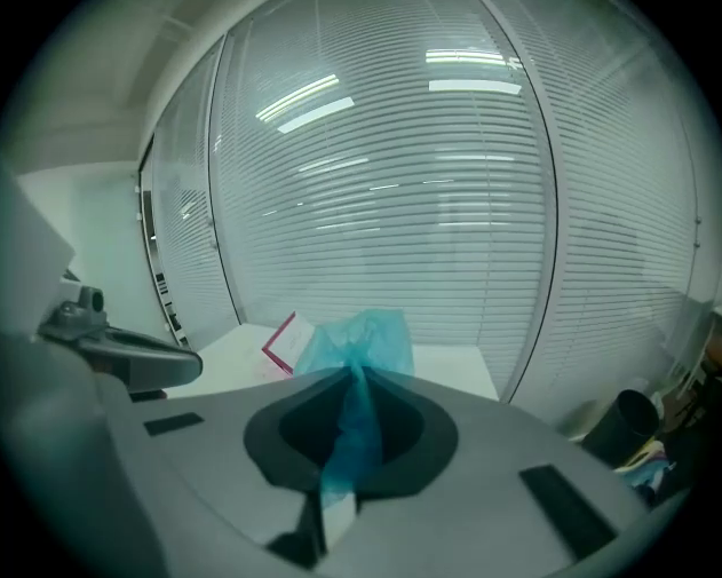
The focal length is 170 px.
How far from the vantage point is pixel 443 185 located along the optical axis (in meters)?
0.312

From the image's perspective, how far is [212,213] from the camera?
54.0 cm

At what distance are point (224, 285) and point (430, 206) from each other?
81.4 centimetres

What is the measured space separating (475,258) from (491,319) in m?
0.167

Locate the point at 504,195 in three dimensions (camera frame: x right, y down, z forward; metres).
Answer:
(0.305, -0.198, 0.276)

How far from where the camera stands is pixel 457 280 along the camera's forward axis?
14.63 inches

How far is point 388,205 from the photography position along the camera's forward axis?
36.2cm

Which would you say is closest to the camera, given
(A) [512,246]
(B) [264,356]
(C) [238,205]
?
(A) [512,246]

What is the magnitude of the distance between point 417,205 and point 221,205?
0.703 metres

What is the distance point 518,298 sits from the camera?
333 mm

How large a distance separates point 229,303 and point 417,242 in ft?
2.588

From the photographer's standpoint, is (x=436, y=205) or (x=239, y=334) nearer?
(x=436, y=205)

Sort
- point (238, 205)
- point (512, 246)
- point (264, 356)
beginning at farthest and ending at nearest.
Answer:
point (238, 205) → point (264, 356) → point (512, 246)

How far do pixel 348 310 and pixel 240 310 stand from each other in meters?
0.522

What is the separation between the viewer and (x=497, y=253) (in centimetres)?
32.2

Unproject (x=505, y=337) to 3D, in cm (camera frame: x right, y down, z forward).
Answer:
(38.2, 13.0, 37.2)

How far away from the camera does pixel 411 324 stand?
1.448 ft

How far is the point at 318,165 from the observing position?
37.3 cm

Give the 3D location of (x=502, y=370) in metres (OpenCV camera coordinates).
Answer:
(0.420, 0.243, 0.400)

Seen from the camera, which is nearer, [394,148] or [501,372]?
[394,148]

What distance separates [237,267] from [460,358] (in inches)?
30.85

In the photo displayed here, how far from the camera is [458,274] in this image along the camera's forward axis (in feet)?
1.199

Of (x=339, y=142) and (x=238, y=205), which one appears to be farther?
(x=238, y=205)
